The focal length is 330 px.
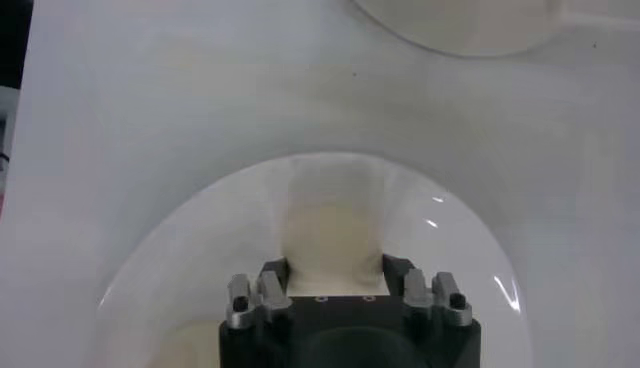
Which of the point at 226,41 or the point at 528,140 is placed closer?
the point at 226,41

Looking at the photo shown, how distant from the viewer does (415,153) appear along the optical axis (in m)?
0.262

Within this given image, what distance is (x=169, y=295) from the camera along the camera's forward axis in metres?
0.219

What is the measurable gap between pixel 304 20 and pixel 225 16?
0.189ft

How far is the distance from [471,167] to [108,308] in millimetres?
279

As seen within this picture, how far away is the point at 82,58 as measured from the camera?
0.726ft

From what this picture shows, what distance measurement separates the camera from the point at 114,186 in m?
0.223

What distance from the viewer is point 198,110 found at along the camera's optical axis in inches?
9.21

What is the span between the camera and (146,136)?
227mm

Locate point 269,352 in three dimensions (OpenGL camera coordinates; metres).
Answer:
(-0.022, -0.066, -0.133)

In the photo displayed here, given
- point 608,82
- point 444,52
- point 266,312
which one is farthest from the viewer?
point 608,82

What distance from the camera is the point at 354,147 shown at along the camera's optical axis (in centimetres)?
25.3

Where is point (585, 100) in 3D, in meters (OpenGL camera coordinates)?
(0.231, 0.077, -0.289)

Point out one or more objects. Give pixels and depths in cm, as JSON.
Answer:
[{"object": "plate", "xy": [169, 260], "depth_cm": 21.6}, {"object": "cream bun", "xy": [332, 237], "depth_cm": 23.2}]

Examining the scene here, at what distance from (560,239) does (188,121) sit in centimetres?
31.6

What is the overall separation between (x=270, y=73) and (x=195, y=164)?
0.085 m

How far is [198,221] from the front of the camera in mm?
219

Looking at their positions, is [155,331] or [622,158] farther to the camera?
[622,158]
